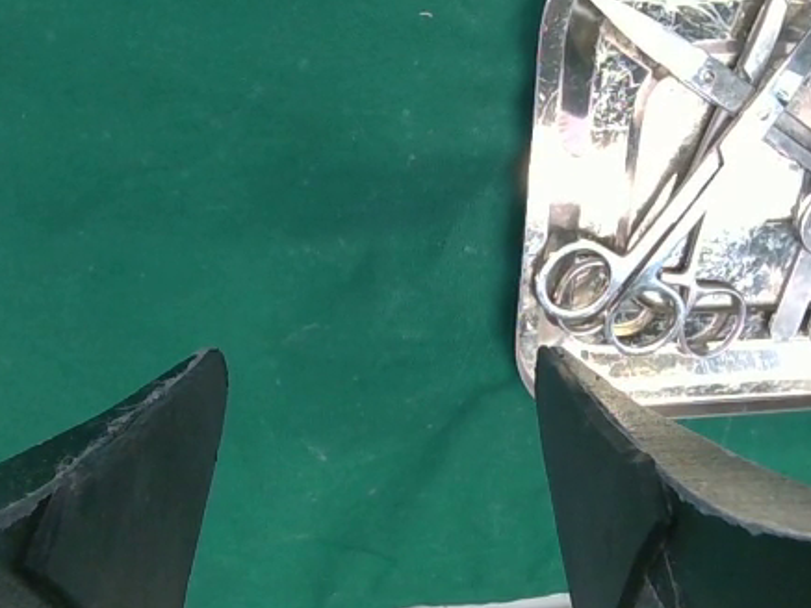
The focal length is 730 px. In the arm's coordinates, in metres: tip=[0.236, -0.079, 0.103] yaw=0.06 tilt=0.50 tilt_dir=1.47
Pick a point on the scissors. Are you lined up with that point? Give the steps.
Scissors: at (635, 277)
Going straight down, the gripper lands at: (369, 222)
Error right in the picture ≈ 0.090 m
Error up in the picture ≈ -0.022 m
Picture right, in the arm's axes = (cos(yaw), sin(yaw)) = (cos(0.06), sin(0.06)) = (0.998, 0.060)
Picture up, in the arm's axes = (-sin(yaw), cos(yaw)) = (-0.060, 0.998)
Move = error right · picture right + error up · picture up = 0.090 · (0.998, 0.060) + (-0.022) · (-0.060, 0.998) = (0.091, -0.017) m
Goal = tip + move = (0.236, -0.079) + (0.091, -0.017) = (0.327, -0.096) m
Distance to move = √(0.091² + (-0.017)²) = 0.093 m
Lined up (within 0.02 m)? 0.093 ≥ 0.02, so no
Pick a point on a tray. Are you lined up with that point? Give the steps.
Tray: at (618, 125)
Going straight down, the gripper lands at: (369, 222)
Error right in the picture ≈ 0.079 m
Error up in the picture ≈ 0.029 m
Picture right, in the arm's axes = (cos(yaw), sin(yaw)) = (cos(0.06), sin(0.06)) = (0.998, 0.060)
Picture up, in the arm's axes = (-sin(yaw), cos(yaw)) = (-0.060, 0.998)
Move = error right · picture right + error up · picture up = 0.079 · (0.998, 0.060) + 0.029 · (-0.060, 0.998) = (0.077, 0.034) m
Goal = tip + move = (0.236, -0.079) + (0.077, 0.034) = (0.313, -0.045) m
Distance to move = √(0.077² + 0.034²) = 0.084 m
Lined up (within 0.02 m)? 0.084 ≥ 0.02, so no
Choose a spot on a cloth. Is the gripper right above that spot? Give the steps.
Cloth: at (193, 41)
Going straight down, the gripper lands at: (369, 222)
Error right in the picture ≈ -0.049 m
Error up in the picture ≈ 0.056 m
Picture right, in the arm's axes = (cos(yaw), sin(yaw)) = (cos(0.06), sin(0.06)) = (0.998, 0.060)
Picture up, in the arm's axes = (-sin(yaw), cos(yaw)) = (-0.060, 0.998)
Move = error right · picture right + error up · picture up = -0.049 · (0.998, 0.060) + 0.056 · (-0.060, 0.998) = (-0.052, 0.053) m
Goal = tip + move = (0.236, -0.079) + (-0.052, 0.053) = (0.184, -0.026) m
Distance to move = √((-0.052)² + 0.053²) = 0.074 m
Lined up (within 0.02 m)? 0.074 ≥ 0.02, so no
